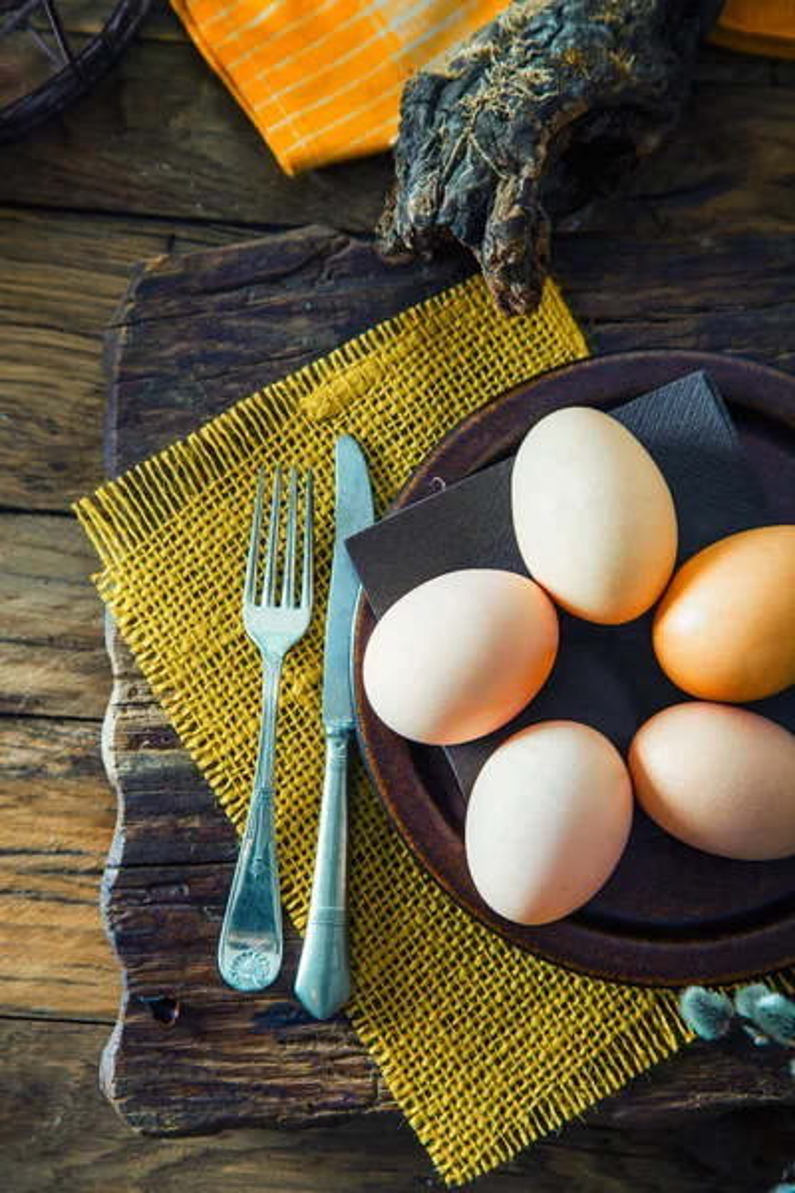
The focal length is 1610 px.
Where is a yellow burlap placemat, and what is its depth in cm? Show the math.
Location: (205, 677)
Edge pixels: (269, 390), (499, 1162)
Size in the image = √((499 − 269)² + (1162 − 390)²) = 806 px
True size ≈ 25.0 cm
Depth = focal length × true size / size in the image = 1610 × 25.0 / 806 = 49.9 cm
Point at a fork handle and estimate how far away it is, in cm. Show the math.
Location: (255, 867)
Edge pixels: (247, 987), (271, 657)
Size in the image = √((271 − 247)² + (987 − 657)²) = 331 px
True size ≈ 10.0 cm
Depth = focal length × true size / size in the image = 1610 × 10.0 / 331 = 48.6 cm
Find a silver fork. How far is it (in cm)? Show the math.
Location: (259, 832)
Edge pixels: (247, 987), (291, 470)
Size in the image = √((291 − 247)² + (987 − 470)²) = 519 px
True size ≈ 15.8 cm
Depth = focal length × true size / size in the image = 1610 × 15.8 / 519 = 49.0 cm
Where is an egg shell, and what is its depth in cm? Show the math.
Location: (593, 515)
Edge pixels: (559, 410), (627, 621)
Size in the image = √((627 − 559)² + (621 − 410)²) = 222 px
True size ≈ 6.0 cm
Depth = focal length × true size / size in the image = 1610 × 6.0 / 222 = 43.5 cm
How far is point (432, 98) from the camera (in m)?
0.490
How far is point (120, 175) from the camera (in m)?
0.570
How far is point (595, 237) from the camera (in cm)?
52.9
